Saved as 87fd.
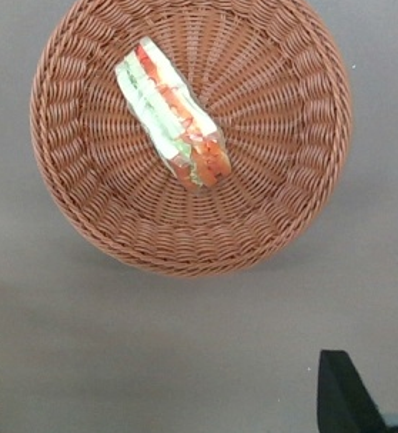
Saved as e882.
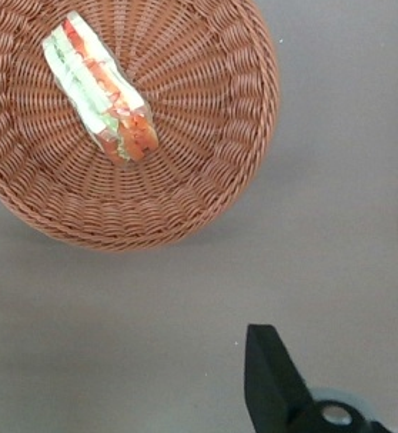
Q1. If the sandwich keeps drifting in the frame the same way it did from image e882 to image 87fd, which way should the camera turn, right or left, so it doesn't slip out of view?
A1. Right

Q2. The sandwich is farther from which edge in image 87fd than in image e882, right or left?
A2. Left

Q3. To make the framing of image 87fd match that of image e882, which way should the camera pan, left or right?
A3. Right

